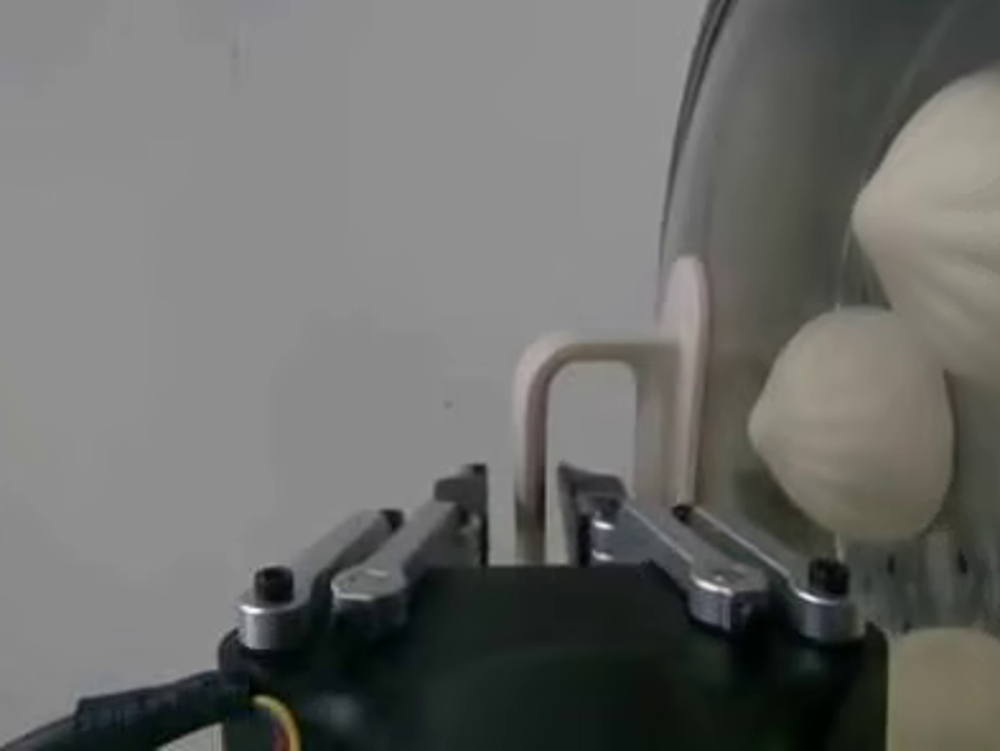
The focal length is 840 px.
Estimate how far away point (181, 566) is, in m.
0.567
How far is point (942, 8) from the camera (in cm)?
21.9
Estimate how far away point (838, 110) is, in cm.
25.9
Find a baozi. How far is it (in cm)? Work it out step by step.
Position in the image: (848, 418)
Edge pixels: (792, 342), (932, 517)
Span in pixels = √((932 - 792)² + (517 - 342)²) = 224 px
Physical span ≈ 6.7 cm
Distance from the camera = focal length · physical span / span in pixels = 840 · 6.7 / 224 = 25.1 cm
